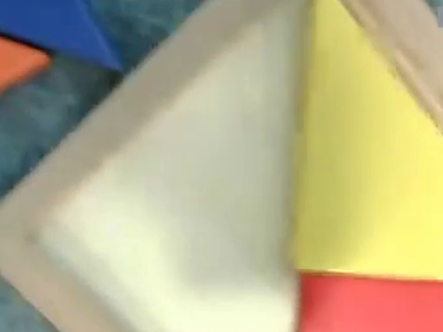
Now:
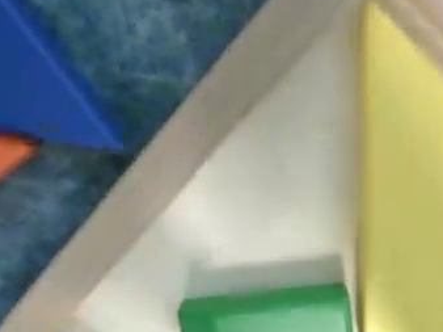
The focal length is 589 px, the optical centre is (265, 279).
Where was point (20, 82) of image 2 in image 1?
[47, 2]
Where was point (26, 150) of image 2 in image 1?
[43, 57]
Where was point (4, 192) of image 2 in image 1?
[14, 100]
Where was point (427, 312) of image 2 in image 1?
[348, 234]
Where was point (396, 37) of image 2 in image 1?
[338, 6]
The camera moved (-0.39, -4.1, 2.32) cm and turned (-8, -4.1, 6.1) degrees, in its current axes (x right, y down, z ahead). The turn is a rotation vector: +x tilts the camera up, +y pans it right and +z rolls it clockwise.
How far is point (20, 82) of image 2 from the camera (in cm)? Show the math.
Same point in image 1: (47, 2)
Lens distortion: small
With the camera's turn undone = (47, 2) rotated by (8, 4.1, -6.1) degrees = (45, -72)
Disparity in y = -72 - 82 = -154 px
Pixels from centre = -72 - 279 = -351 px
Depth = (focal length * move down - pixels from centre * move ahead) / disparity = (589 * (-4.1) - (-351) * 2.32) / (-154) = (-2414.9 - (-814.32)) / (-154) = -1600.58 / (-154) = 10.4 cm
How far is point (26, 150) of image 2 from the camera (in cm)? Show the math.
Same point in image 1: (43, 57)
Lens distortion: small
With the camera's turn undone = (43, 57) rotated by (8, 4.1, -6.1) degrees = (51, -11)
Disparity in y = -11 - 150 = -161 px
Pixels from centre = -11 - 279 = -290 px
Depth = (focal length * move down - pixels from centre * move ahead) / disparity = (589 * (-4.1) - (-290) * 2.32) / (-161) = (-2414.9 - (-672.8)) / (-161) = -1742.1 / (-161) = 10.8 cm
